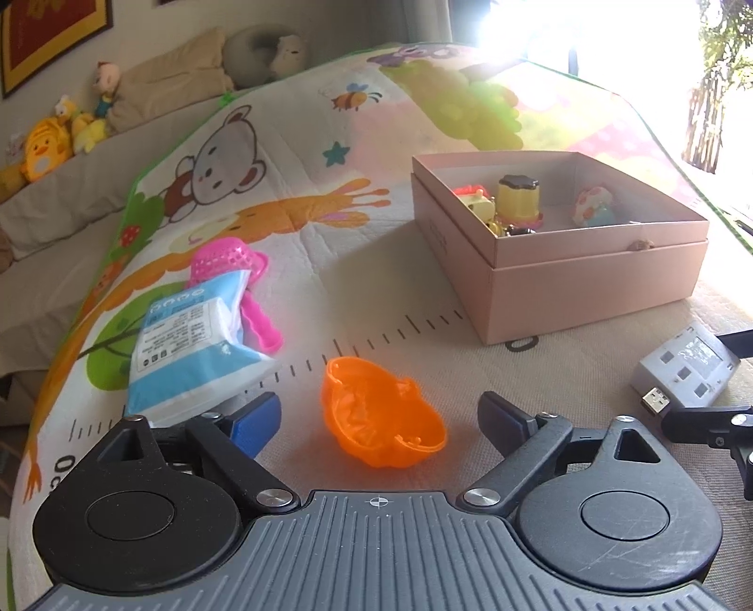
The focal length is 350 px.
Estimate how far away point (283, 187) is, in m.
0.522
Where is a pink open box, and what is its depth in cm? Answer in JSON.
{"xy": [589, 281], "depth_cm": 17.4}
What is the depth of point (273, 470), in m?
0.145
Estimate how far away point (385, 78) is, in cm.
49.8
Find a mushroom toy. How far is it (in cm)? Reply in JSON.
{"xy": [596, 210], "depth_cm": 26.2}
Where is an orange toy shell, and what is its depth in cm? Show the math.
Pixel: (376, 422)
Opposite edges: (320, 392), (444, 445)
Size in pixels = √((444 - 320)² + (445 - 392)²) = 135 px
True size ≈ 5.3 cm
Depth = focal length · true size / size in pixels = 350 · 5.3 / 135 = 13.7 cm
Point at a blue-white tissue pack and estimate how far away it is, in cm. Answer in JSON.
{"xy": [188, 348], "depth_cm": 15.9}
